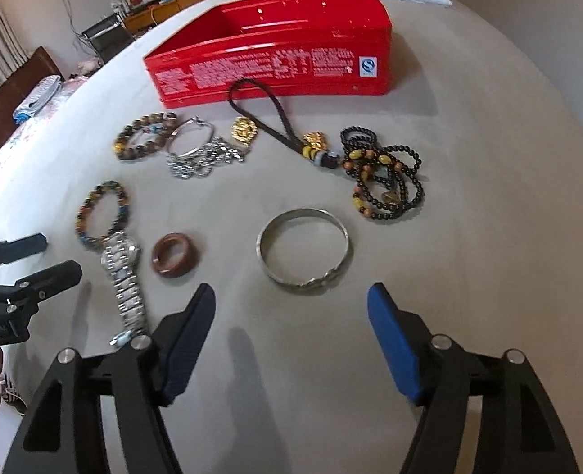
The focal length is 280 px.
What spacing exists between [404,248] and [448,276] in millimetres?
29

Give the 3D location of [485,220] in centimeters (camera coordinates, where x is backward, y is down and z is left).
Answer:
(-14.1, -0.8, -12.1)

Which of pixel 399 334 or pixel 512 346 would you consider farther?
pixel 512 346

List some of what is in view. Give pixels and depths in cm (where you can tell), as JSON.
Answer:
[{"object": "stone ring", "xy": [176, 256]}, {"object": "tin", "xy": [273, 60], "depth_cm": 20.4}, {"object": "silver bangle", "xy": [305, 251]}]

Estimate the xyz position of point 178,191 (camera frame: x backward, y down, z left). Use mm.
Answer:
(-189, -33, 83)

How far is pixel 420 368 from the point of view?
2.60 inches

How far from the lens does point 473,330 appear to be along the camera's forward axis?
11.2 cm

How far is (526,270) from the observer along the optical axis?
0.394ft

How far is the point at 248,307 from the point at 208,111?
0.198 metres

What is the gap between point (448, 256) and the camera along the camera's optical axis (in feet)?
0.443

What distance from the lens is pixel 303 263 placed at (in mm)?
146

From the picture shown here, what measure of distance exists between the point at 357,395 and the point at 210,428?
72mm

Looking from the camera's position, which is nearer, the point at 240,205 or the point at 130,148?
the point at 240,205

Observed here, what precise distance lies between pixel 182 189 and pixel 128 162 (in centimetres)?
8.6

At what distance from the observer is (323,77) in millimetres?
213

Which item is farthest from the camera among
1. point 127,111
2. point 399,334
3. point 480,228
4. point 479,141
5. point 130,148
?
point 127,111

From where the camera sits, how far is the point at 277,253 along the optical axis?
152mm

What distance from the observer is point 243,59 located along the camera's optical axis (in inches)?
8.11
